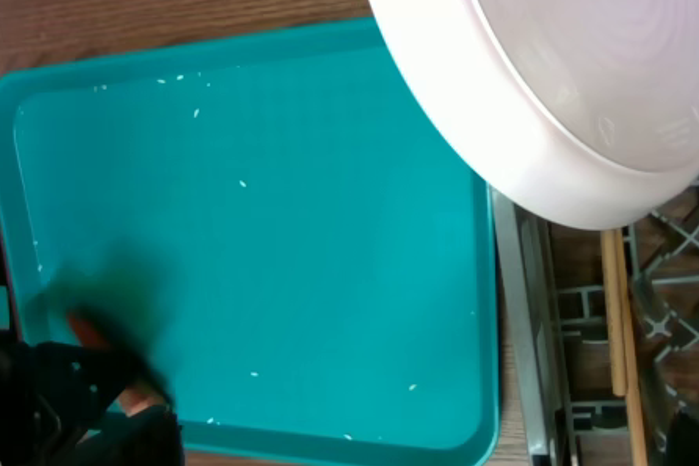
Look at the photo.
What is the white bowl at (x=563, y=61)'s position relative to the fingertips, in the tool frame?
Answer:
Right: 41 mm; up: 59 mm; forward: 87 mm.
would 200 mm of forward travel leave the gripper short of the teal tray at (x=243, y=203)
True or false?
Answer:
True.
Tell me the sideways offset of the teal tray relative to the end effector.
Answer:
Left: 130 mm.
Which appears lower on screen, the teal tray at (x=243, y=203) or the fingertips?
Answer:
The fingertips.
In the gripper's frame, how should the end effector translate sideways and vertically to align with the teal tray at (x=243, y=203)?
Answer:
Left: 130 mm; down: 52 mm.
